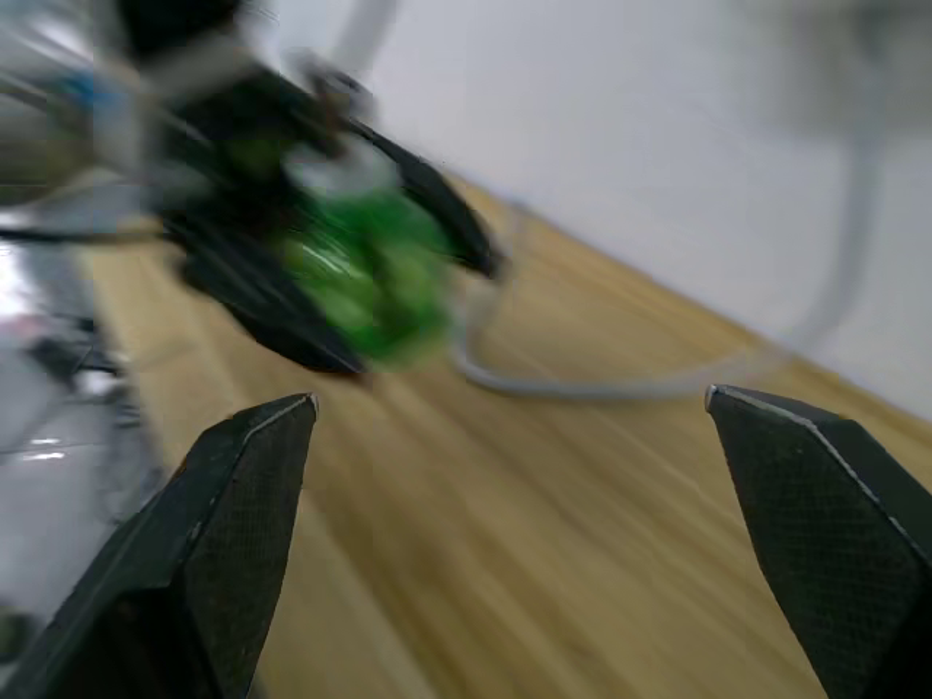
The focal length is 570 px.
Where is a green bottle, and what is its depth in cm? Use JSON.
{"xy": [364, 254], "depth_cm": 15.9}
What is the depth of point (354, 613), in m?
0.264
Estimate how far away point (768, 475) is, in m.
0.085
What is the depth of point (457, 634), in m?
0.249
